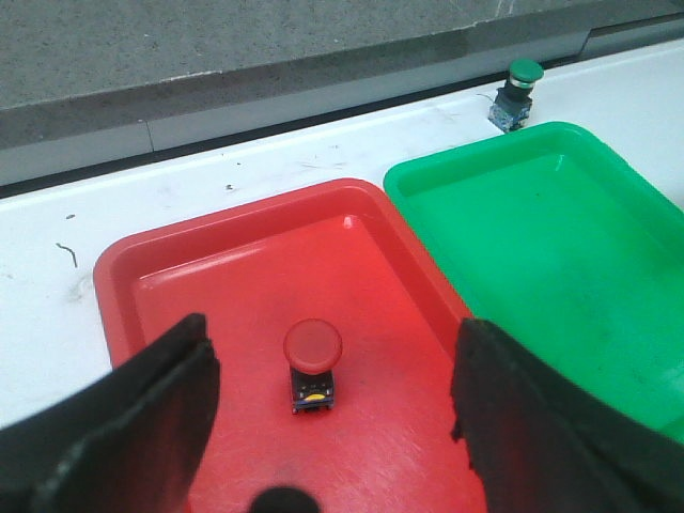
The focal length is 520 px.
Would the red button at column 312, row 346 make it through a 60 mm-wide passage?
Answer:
Yes.
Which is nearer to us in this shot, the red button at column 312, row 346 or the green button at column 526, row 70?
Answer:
The red button.
